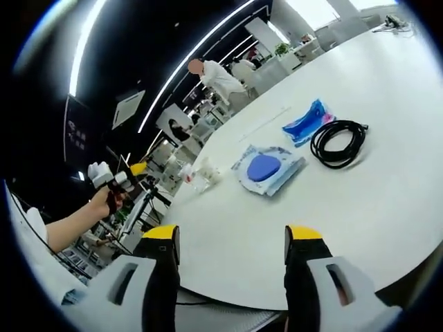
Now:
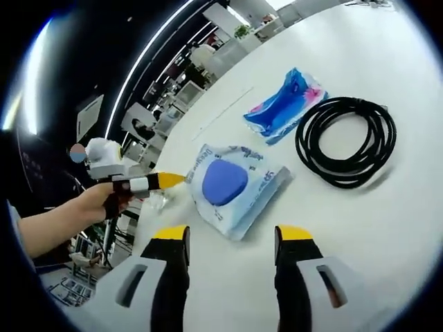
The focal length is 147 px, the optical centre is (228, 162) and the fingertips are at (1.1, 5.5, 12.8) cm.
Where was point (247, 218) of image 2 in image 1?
[278, 182]
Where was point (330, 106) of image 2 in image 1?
[332, 126]
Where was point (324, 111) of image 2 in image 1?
[329, 128]
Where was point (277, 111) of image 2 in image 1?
[303, 127]
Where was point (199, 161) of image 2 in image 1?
[245, 155]
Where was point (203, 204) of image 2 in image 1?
[247, 181]
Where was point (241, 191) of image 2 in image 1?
[275, 172]
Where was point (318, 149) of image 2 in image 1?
[324, 149]
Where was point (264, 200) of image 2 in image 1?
[288, 174]
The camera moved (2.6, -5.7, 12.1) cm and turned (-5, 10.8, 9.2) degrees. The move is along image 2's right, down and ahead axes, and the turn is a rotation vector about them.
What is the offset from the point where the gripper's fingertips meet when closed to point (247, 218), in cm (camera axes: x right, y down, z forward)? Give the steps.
Match in image 1: (278, 182)
Lens distortion: small
Without the rotation = (278, 182) rotated by (5, -10.8, -9.2) degrees = (250, 163)
Disparity in y = 163 - 218 = -55 px
Pixels from centre = 163 - 162 = 1 px
Depth = (focal length * move down - pixels from centre * move ahead) / disparity = (147 * (-5.7) - 1 * 12.1) / (-55) = (-837.9 - 12.1) / (-55) = -850 / (-55) = 15.5 cm
Right of the camera: about 2.2 cm
Down from the camera: about 6.3 cm
Offset = (right, down, depth) - fingertips = (2.2, 6.3, 15.5) - (1.1, 5.5, 12.8) = (1.1, 0.8, 2.7) cm
Is that point where the fingertips would close? no
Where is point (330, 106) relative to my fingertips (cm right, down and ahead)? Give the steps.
Match in image 1: (332, 126)
Lens distortion: too large to triangulate
Estimated depth: about 13.7 cm
Right of the camera: about 12.4 cm
Down from the camera: about -6.8 cm
Offset = (right, down, depth) - fingertips = (12.4, -6.8, 13.7) - (1.1, 5.5, 12.8) = (11.3, -12.3, 0.9) cm
Is that point where the fingertips would close? no
